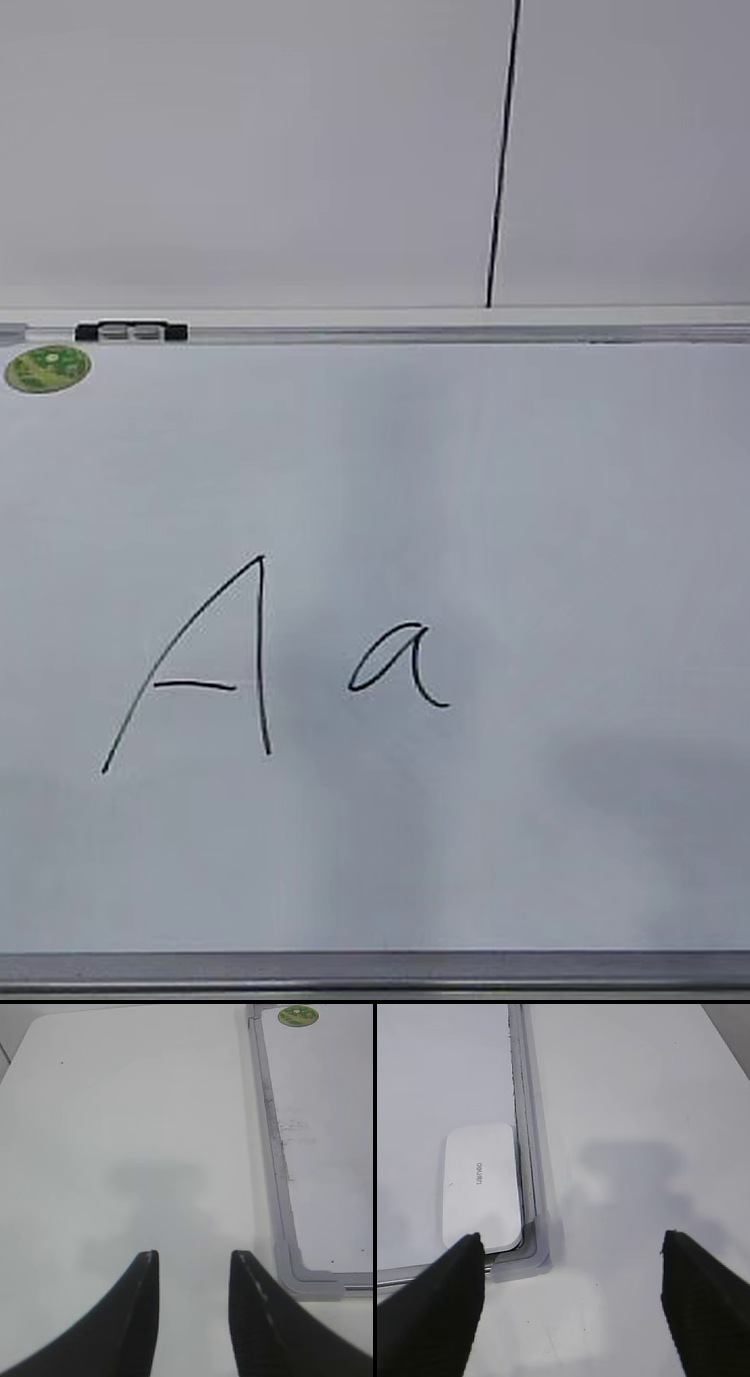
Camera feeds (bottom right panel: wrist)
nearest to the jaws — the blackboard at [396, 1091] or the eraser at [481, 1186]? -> eraser
